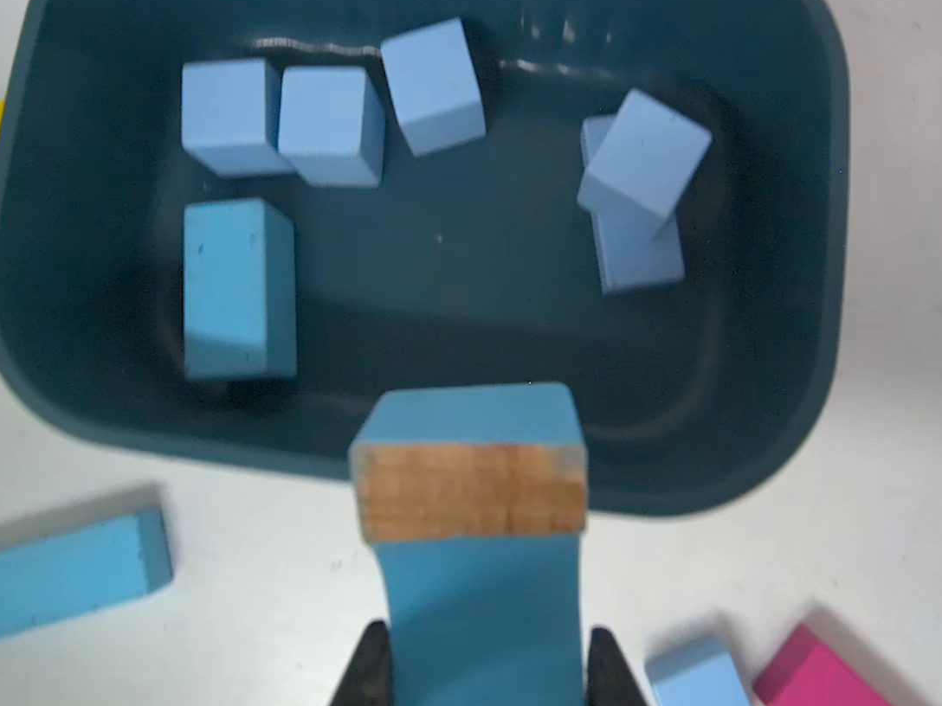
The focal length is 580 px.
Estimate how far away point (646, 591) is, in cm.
21.4
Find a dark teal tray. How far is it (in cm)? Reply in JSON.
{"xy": [603, 3], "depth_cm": 21.0}
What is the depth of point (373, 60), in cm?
23.5
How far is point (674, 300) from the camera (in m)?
0.223
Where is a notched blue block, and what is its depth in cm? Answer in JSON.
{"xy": [88, 568], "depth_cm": 20.8}
